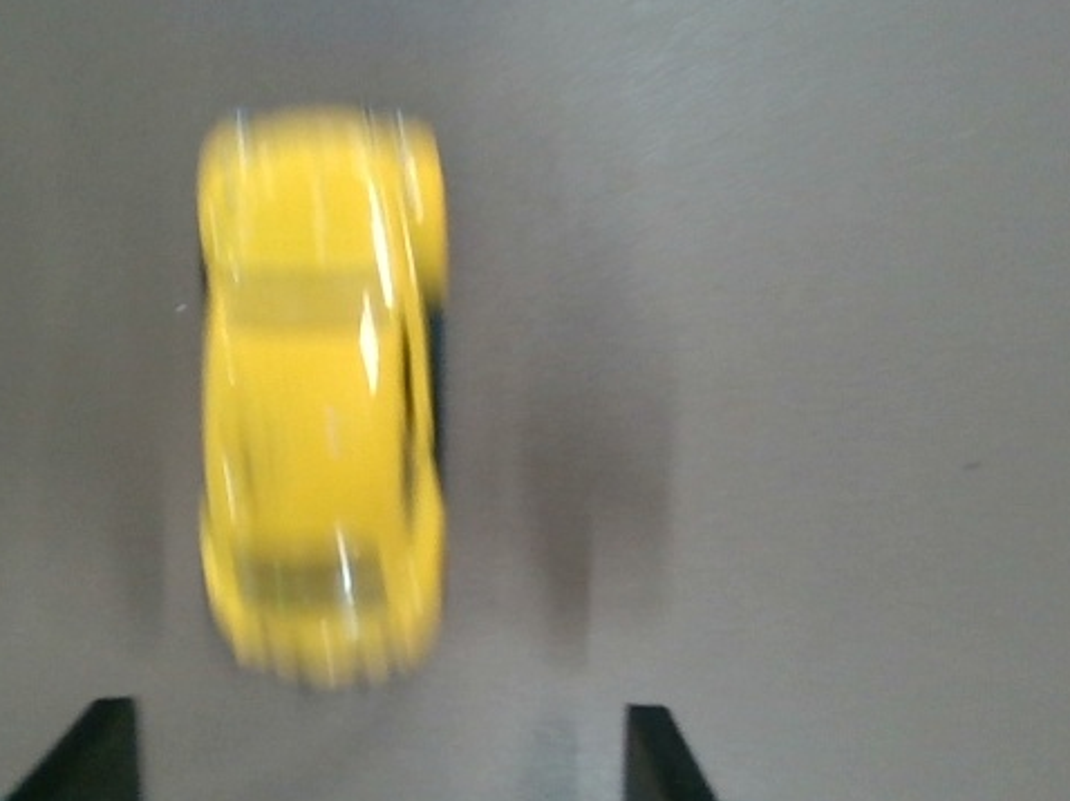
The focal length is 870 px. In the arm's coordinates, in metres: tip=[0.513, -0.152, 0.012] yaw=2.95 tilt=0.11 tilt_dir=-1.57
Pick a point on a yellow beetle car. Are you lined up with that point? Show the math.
Yellow beetle car: at (323, 390)
Going straight down, the gripper lands at: (395, 698)
Gap right in the picture ≈ -0.007 m
Gap up in the picture ≈ 0.063 m
Picture right, in the arm's axes = (cos(yaw), sin(yaw)) = (cos(2.95), sin(2.95)) = (-0.982, 0.190)
Picture up, in the arm's axes = (-sin(yaw), cos(yaw)) = (-0.190, -0.982)
Move = gap right · picture right + gap up · picture up = -0.007 · (-0.982, 0.190) + 0.063 · (-0.190, -0.982) = (-0.005, -0.063) m
Target = tip + move = (0.513, -0.152) + (-0.005, -0.063) = (0.508, -0.215) m
Distance to move = √((-0.005)² + (-0.063)²) = 0.063 m
Lined up (within 0.02 m)? 0.063 ≥ 0.02, so no
